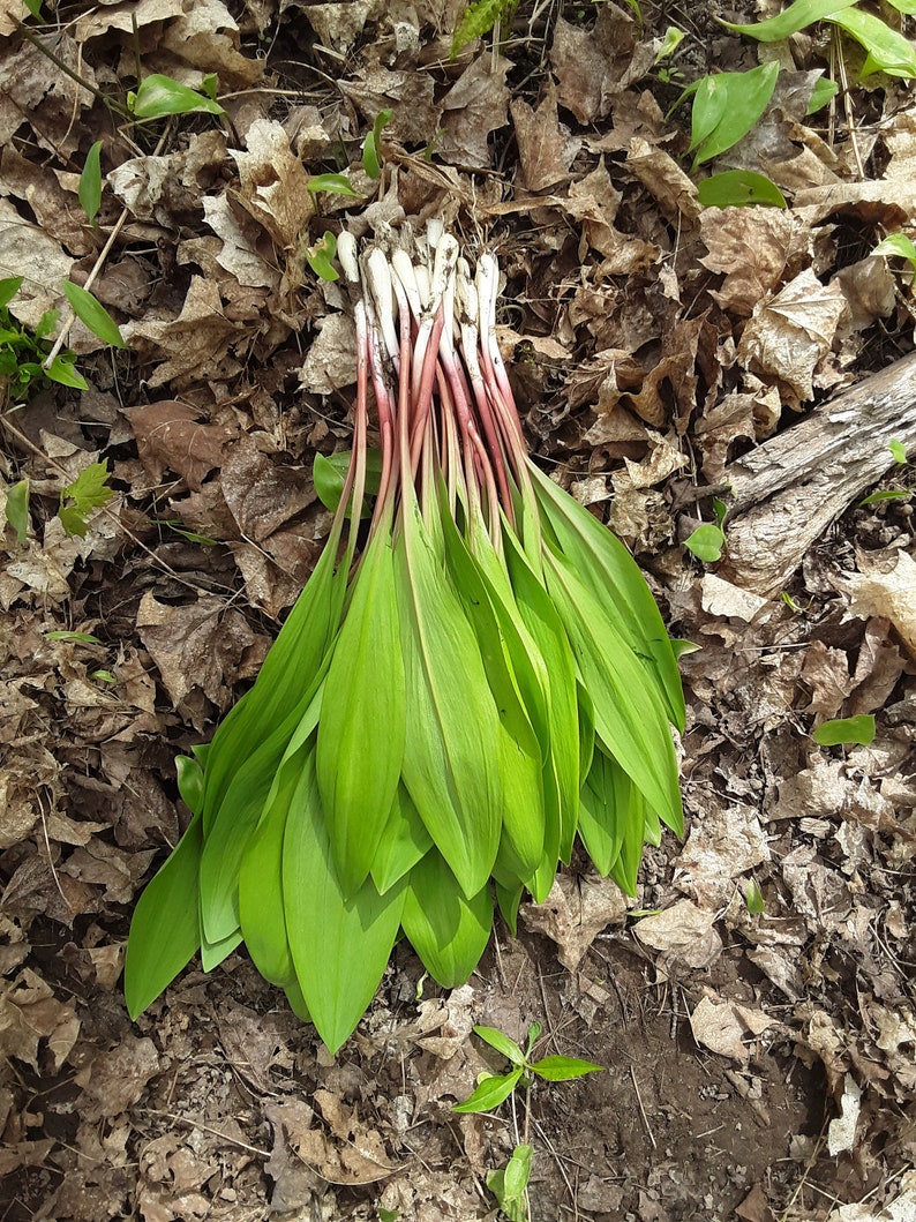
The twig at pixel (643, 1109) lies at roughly 39.2 centimetres from the camera.
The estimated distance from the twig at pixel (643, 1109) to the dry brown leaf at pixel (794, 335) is 35.7 centimetres.
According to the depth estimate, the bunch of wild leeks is 32.5 centimetres from the camera.
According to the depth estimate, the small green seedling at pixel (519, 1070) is 38.5 centimetres from the camera.
